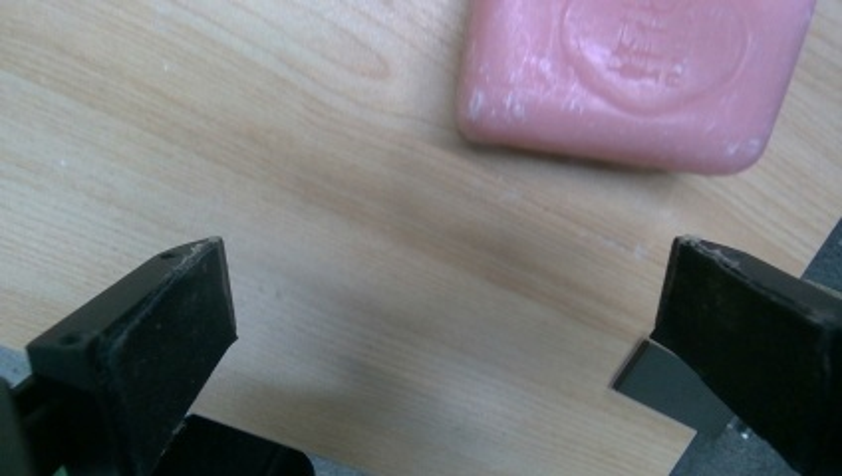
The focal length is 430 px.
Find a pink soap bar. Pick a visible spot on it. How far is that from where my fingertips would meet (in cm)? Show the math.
Where the fingertips would meet: pixel (454, 262), depth ≈ 11.2 cm
Pink soap bar: pixel (638, 74), depth ≈ 9.5 cm
Forward = object depth - fingertip depth = 9.5 - 11.2 = -1.7 cm
Right of the fingertips ≈ 3.9 cm
Down from the fingertips ≈ -4.3 cm
Straight-line distance = √(forward² + right² + down²) = √((-1.7)² + 3.9² + (-4.3)²) = 6.0 cm
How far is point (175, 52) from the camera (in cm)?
11.8
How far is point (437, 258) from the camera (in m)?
0.13
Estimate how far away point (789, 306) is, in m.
0.06
